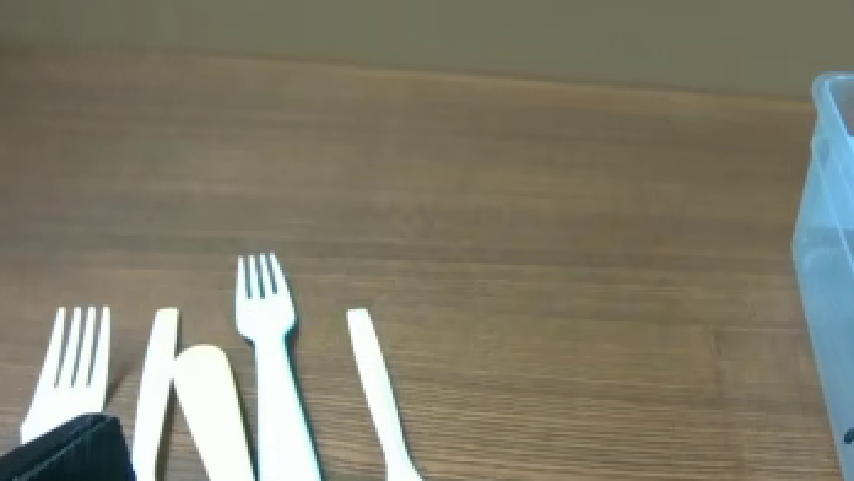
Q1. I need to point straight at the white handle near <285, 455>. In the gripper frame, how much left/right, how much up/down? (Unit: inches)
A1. 3.3 in to the left, 5.9 in down

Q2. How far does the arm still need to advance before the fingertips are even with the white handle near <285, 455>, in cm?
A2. 14.6 cm

